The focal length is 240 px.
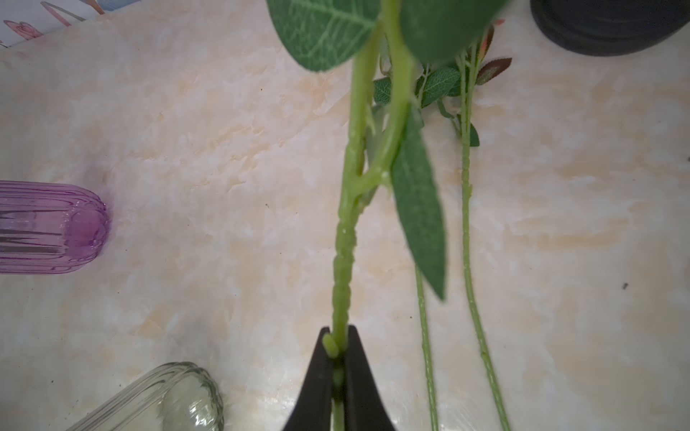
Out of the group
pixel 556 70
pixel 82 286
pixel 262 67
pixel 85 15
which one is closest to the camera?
pixel 556 70

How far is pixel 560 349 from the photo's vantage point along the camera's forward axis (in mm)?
180

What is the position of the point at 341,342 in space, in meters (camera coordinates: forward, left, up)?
(0.081, -0.002, -0.042)

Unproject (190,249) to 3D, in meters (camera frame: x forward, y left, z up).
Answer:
(0.280, 0.170, -0.046)

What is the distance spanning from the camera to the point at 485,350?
19.0 centimetres

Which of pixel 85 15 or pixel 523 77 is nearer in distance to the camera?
pixel 523 77

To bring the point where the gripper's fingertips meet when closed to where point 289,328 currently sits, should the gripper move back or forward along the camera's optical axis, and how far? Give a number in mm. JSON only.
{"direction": "forward", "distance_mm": 142}

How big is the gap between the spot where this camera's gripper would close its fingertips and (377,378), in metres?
0.150

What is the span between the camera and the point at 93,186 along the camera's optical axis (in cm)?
33.8

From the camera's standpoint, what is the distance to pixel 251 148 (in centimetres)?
27.4

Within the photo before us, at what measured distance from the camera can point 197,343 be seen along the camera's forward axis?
0.263m

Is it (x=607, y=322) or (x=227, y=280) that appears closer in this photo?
(x=607, y=322)

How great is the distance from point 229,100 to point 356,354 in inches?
11.85

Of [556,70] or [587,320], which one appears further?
[556,70]

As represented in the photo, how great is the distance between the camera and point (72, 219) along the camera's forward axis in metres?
0.289

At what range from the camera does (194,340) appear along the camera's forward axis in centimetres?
26.4

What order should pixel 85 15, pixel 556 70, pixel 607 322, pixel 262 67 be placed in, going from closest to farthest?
pixel 607 322
pixel 556 70
pixel 262 67
pixel 85 15

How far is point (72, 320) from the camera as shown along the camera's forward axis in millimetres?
317

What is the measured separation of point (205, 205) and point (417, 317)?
9.91 inches

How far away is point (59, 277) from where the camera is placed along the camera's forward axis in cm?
33.5

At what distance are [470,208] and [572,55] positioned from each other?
14.5 centimetres

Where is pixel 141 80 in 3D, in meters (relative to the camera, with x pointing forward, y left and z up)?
(0.337, 0.274, 0.165)

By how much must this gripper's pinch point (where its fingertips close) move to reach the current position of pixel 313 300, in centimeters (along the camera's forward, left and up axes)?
(13.9, 2.4, -3.4)

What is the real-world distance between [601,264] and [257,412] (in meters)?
0.317

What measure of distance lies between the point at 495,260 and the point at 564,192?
2.89 inches

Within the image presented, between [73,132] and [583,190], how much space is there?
2.055 feet

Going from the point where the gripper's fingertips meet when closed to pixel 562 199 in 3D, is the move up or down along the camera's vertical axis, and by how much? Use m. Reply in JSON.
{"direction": "up", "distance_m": 0.056}
